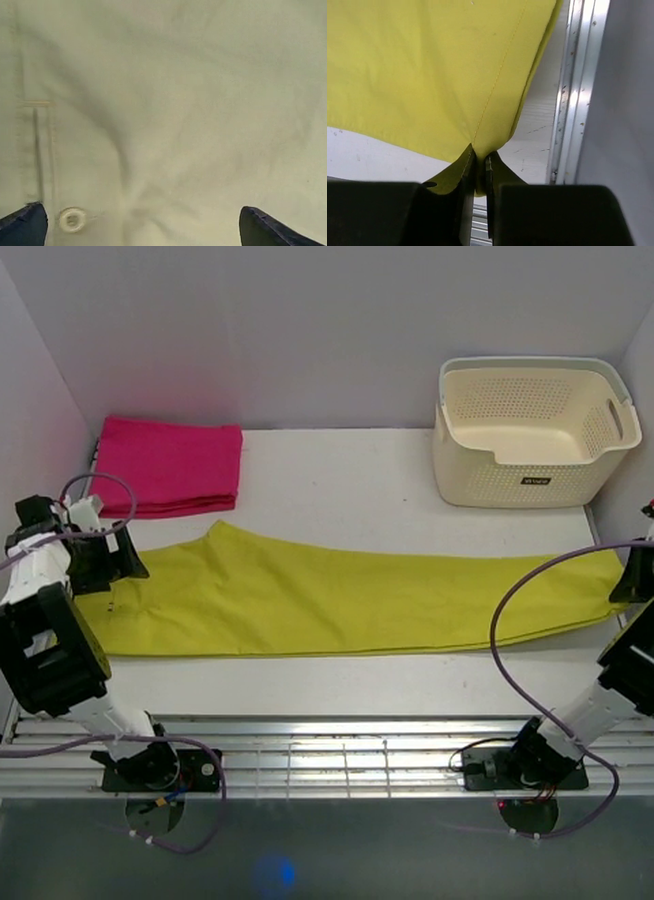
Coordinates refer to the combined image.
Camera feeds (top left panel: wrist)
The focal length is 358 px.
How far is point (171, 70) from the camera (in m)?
0.20
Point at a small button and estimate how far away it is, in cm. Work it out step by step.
Pixel: (72, 218)
Edge pixels: (59, 220), (85, 220)
Apparent size = 85 - 59 = 26 px
True size ≈ 1.6 cm
Depth = focal length · true size / apparent size = 358 · 1.6 / 26 = 22.0 cm
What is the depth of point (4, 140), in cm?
19.0
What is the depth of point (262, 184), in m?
0.25
